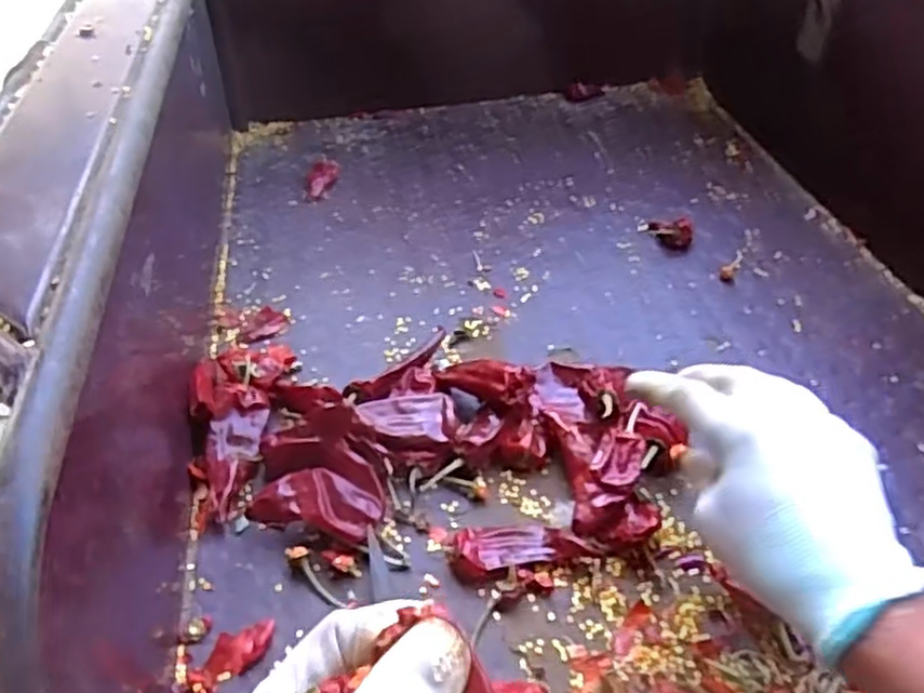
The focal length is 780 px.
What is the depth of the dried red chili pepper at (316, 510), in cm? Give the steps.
Edges: (261, 489), (382, 520)
Physical size ≈ 7.5 cm
Size in the image = sqrt((382 - 261)^2 + (520 - 489)^2) = 125 px
Depth = focal length * physical size / size in the image = 780 * 7.5 / 125 = 46.8 cm
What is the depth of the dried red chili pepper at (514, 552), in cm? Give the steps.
Edges: (450, 568), (593, 544)
Physical size ≈ 8.3 cm
Size in the image = sqrt((593 - 450)^2 + (568 - 544)^2) = 145 px
Depth = focal length * physical size / size in the image = 780 * 8.3 / 145 = 44.6 cm
